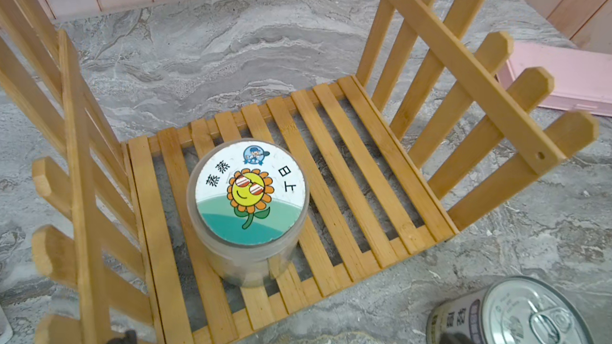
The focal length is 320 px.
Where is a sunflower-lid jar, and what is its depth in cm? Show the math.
Pixel: (248, 193)
Edge pixels: (197, 234), (307, 184)
Span in pixels = sqrt((307 - 197)^2 + (234 - 184)^2) = 121 px
Actual span ≈ 7.8 cm
Depth = focal length * actual span / span in pixels = 320 * 7.8 / 121 = 20.6 cm
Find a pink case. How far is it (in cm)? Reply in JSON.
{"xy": [604, 84], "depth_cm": 40.9}
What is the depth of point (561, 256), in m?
0.323
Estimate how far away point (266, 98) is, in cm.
39.3
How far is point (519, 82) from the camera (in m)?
0.212
